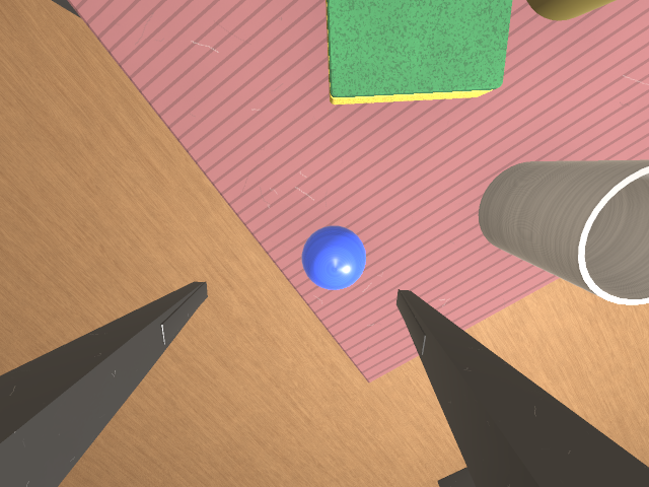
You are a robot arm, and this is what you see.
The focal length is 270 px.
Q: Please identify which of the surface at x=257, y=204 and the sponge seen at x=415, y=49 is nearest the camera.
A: sponge seen at x=415, y=49
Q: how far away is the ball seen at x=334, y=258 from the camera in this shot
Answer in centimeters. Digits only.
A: 17.2
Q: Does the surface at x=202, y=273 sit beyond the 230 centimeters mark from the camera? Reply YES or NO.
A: NO
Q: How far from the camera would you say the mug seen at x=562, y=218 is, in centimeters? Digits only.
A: 13.6
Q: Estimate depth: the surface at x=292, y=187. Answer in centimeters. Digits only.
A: 20.3
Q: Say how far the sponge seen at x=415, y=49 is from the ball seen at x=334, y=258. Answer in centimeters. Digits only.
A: 12.9
